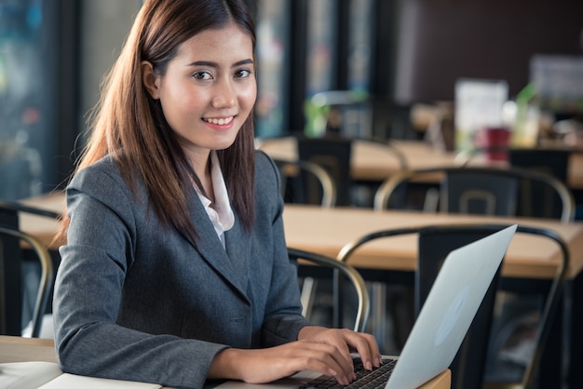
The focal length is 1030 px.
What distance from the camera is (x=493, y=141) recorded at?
13.7ft

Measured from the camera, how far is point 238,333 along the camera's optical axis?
5.19 feet

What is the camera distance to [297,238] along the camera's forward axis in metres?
2.52

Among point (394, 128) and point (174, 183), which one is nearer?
point (174, 183)

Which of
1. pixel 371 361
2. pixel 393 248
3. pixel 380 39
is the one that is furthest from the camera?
pixel 380 39

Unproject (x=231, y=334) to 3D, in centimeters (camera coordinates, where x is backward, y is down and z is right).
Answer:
(-157, 21, -9)

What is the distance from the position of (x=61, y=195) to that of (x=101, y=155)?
1440 mm

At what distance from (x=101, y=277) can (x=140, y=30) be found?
0.39 m

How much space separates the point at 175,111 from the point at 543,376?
1.38m

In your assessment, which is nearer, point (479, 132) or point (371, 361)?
point (371, 361)

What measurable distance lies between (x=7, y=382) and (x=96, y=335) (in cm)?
12

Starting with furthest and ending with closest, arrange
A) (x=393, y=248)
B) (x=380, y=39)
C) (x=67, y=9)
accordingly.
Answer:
(x=380, y=39) > (x=67, y=9) > (x=393, y=248)

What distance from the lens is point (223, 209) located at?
1625mm

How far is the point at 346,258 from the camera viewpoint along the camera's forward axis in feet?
6.94

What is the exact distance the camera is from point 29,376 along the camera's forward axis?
129 centimetres

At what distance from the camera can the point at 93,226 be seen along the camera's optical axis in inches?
54.7

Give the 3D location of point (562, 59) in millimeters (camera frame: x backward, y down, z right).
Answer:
(-7129, -936, 1876)

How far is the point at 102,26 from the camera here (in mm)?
3824

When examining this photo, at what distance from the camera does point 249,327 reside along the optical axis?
160 cm

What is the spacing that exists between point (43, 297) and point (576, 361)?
4.73 feet

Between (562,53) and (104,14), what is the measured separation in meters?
5.53

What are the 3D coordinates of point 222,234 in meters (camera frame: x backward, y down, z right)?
(-1.61, 0.06, -0.11)
